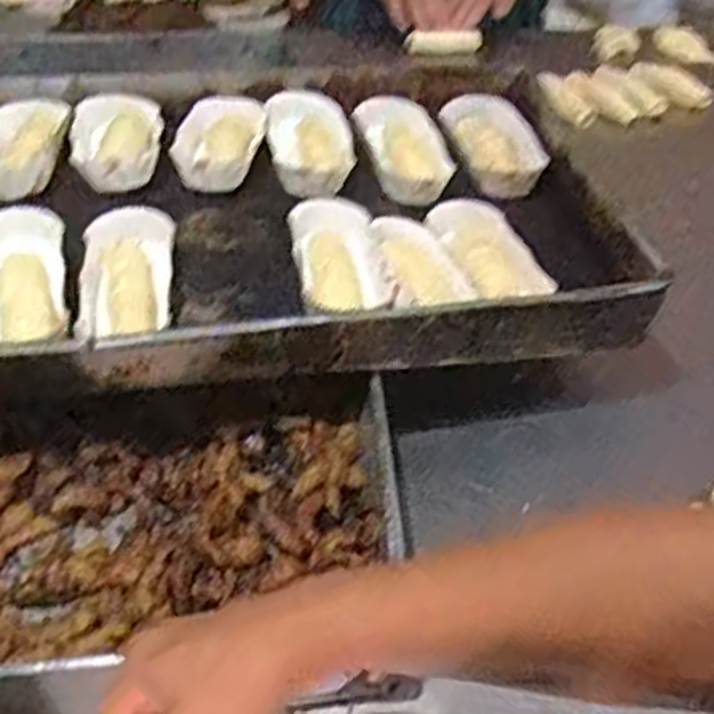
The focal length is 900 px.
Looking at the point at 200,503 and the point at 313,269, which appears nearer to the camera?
the point at 200,503

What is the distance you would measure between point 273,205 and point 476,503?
30.4 centimetres

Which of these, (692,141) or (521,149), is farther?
(692,141)

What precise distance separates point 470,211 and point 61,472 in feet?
1.217

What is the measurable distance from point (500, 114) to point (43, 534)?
555 mm

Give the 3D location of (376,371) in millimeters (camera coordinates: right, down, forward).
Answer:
(13, 10, 619)

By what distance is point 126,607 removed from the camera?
528mm

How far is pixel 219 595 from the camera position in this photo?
0.542 m

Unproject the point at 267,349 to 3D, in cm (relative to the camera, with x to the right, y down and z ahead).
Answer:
(-5.8, -0.5, 58.5)

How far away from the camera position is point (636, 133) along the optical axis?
1019 millimetres

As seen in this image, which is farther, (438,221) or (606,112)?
(606,112)

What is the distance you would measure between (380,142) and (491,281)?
9.65 inches

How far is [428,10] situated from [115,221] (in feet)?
2.564

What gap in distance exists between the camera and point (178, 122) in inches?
33.48

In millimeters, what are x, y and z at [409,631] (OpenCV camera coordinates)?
(22, 113, 366)

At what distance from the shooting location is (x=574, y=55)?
129.2cm

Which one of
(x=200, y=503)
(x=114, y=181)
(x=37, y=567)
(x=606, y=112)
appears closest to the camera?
(x=37, y=567)

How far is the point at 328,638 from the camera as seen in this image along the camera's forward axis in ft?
1.231

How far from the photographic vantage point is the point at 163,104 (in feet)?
2.791

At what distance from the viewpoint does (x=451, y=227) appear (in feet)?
2.374

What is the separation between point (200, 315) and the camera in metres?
0.647

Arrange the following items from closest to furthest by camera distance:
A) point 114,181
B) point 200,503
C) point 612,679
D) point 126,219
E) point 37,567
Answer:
point 612,679 < point 37,567 < point 200,503 < point 126,219 < point 114,181

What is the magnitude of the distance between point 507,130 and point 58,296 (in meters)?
0.447
